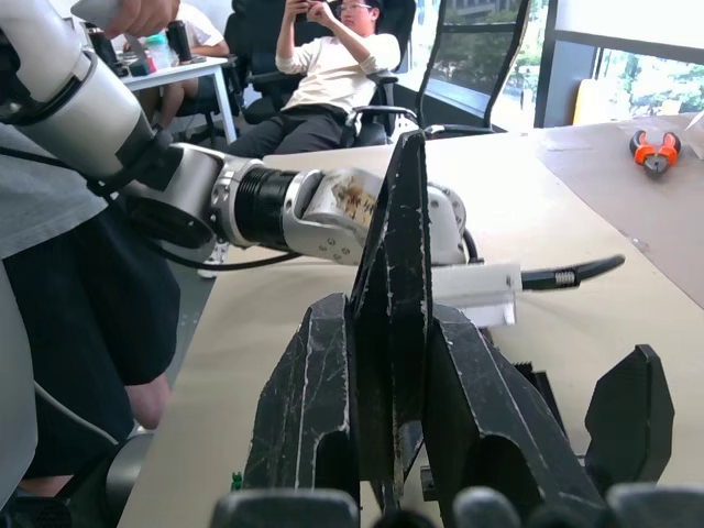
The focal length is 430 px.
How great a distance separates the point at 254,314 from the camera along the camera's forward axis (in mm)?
362

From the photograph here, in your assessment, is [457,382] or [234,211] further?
[234,211]

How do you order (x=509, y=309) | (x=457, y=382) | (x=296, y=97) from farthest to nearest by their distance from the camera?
1. (x=296, y=97)
2. (x=509, y=309)
3. (x=457, y=382)

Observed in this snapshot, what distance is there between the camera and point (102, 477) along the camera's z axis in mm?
358

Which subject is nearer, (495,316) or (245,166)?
(495,316)

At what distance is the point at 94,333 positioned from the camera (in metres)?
0.65

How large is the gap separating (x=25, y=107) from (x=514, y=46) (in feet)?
3.75

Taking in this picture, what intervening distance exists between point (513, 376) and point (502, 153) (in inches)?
23.81

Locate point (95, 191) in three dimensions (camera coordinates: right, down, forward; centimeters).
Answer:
(-17.4, -4.5, 28.9)

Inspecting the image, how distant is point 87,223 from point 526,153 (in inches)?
25.22

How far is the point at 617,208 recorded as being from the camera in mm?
454

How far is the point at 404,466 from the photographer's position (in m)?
0.08

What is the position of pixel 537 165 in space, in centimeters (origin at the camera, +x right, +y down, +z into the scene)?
(24.9, -12.3, 56.5)

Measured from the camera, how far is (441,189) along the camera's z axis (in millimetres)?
265

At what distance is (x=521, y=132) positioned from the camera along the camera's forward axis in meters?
0.68

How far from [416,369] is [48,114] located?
0.883 feet

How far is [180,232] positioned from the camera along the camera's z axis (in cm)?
31.1

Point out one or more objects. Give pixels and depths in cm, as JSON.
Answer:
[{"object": "person", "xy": [329, 61], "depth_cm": 161.0}]
